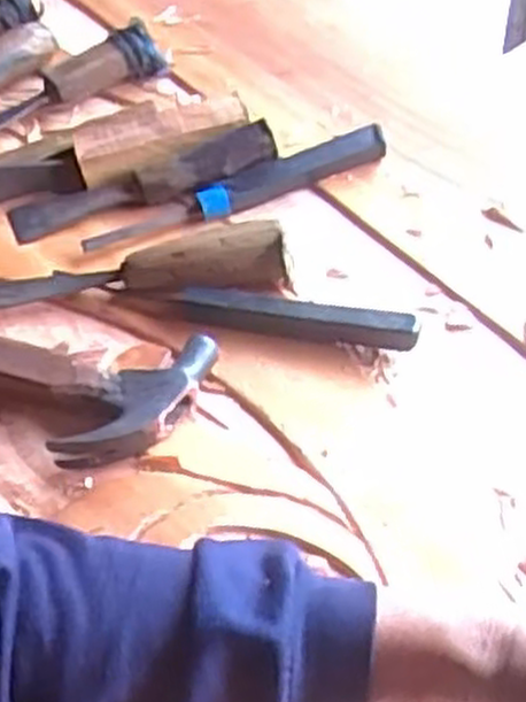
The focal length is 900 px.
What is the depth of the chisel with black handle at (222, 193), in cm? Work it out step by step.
Edges: (84, 250), (383, 137)
Real size ≈ 22.8 cm
Apparent size = √((383 - 84)² + (250 - 137)²) = 320 px
Depth = focal length · real size / apparent size = 900 · 22.8 / 320 = 64.1 cm
